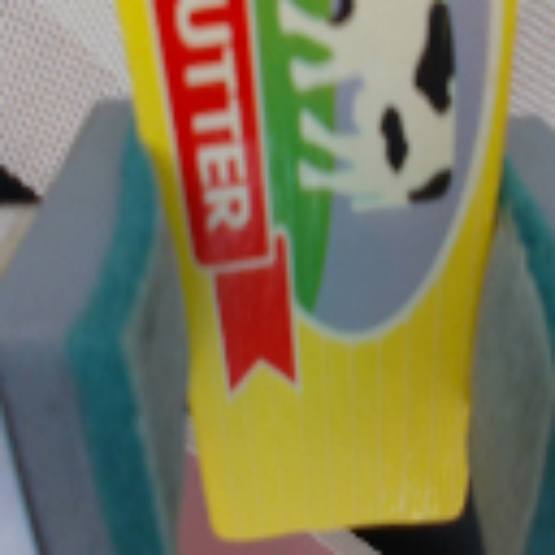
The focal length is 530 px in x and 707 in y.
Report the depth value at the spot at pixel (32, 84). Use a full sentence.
Along the camera's viewing axis, the spot at pixel (32, 84) is 16.1 centimetres out.
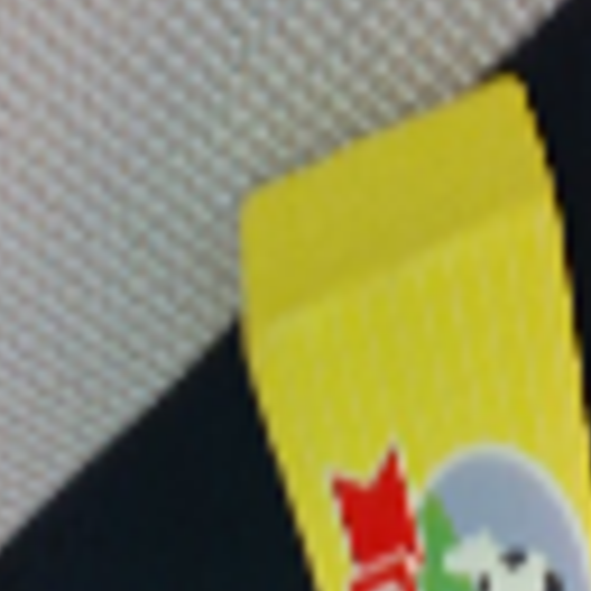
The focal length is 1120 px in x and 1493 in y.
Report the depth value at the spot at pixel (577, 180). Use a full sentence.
Along the camera's viewing axis, the spot at pixel (577, 180) is 13.6 centimetres out.
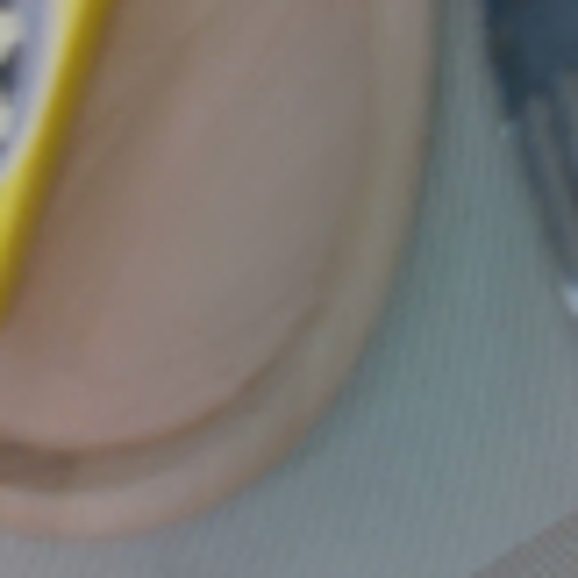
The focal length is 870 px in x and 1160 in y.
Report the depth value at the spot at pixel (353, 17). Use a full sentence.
Along the camera's viewing axis, the spot at pixel (353, 17) is 14.2 centimetres out.
